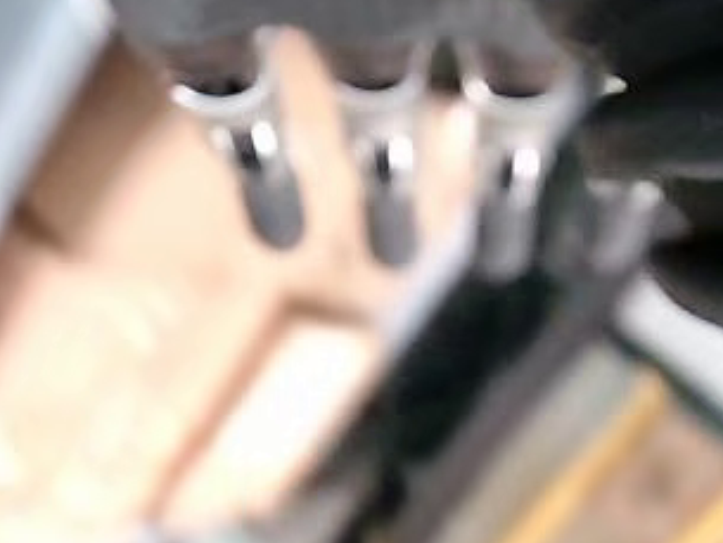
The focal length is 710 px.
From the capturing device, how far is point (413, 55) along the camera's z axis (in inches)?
5.20

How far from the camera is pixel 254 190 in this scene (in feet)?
0.535

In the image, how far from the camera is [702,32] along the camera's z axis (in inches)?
2.42

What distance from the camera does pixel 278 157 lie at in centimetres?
15.6

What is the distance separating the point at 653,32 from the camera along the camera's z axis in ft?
0.215

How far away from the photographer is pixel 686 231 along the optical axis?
0.255 ft

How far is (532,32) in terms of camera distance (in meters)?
0.114

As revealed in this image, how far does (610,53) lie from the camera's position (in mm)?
72
